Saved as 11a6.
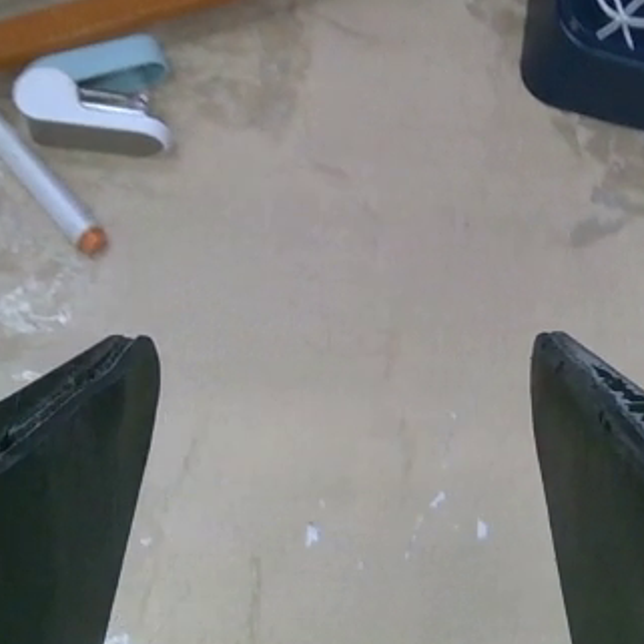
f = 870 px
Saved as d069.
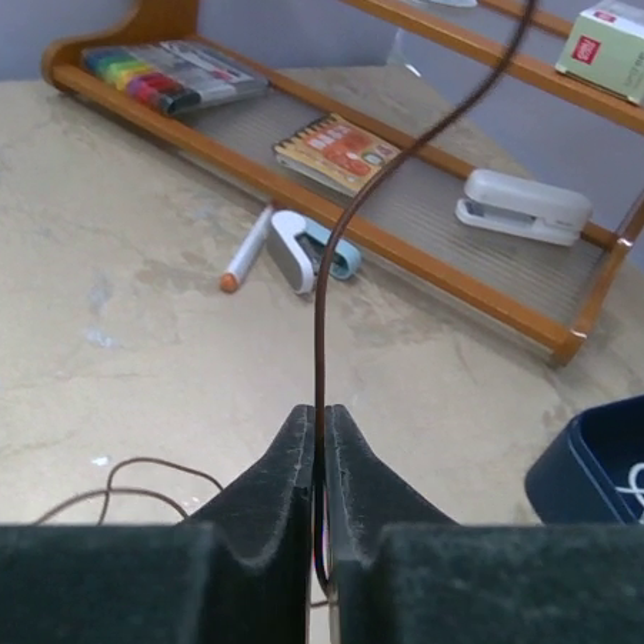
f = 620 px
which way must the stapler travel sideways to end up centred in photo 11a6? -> right
